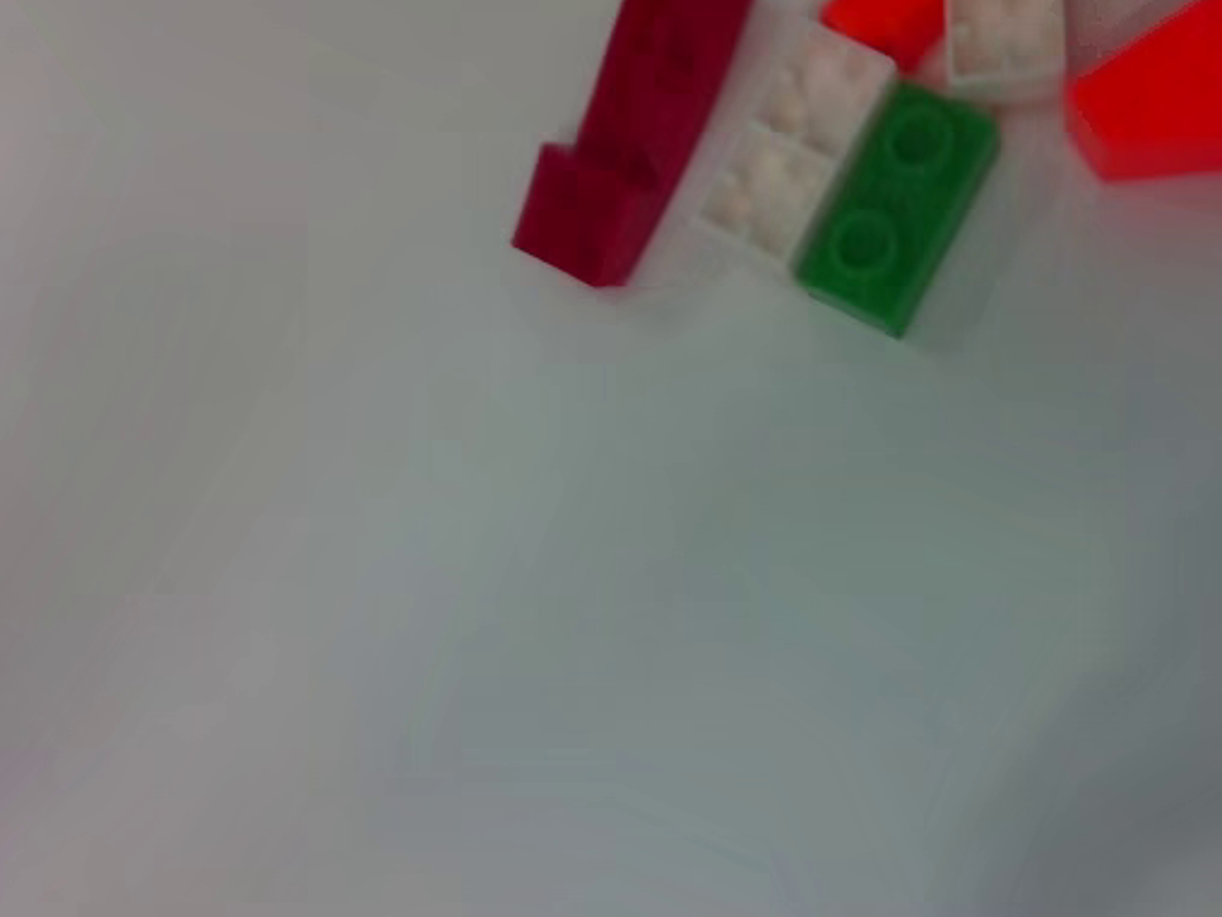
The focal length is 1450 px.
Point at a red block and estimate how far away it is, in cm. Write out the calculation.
Location: (602, 193)
Edges: (592, 92), (696, 144)
Apparent span = sqrt((696 - 592)^2 + (144 - 92)^2) = 116 px
Real span: about 1.6 cm
Distance from the camera = focal length * real span / apparent span = 1450 * 1.6 / 116 = 20.0 cm
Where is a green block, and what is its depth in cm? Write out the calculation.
Location: (884, 232)
Edges: (845, 309), (952, 101)
Apparent span = sqrt((952 - 845)^2 + (309 - 101)^2) = 234 px
Real span: about 3.2 cm
Distance from the camera = focal length * real span / apparent span = 1450 * 3.2 / 234 = 19.8 cm
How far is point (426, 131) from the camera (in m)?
0.23
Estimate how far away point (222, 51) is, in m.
0.23
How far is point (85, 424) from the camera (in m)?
0.23
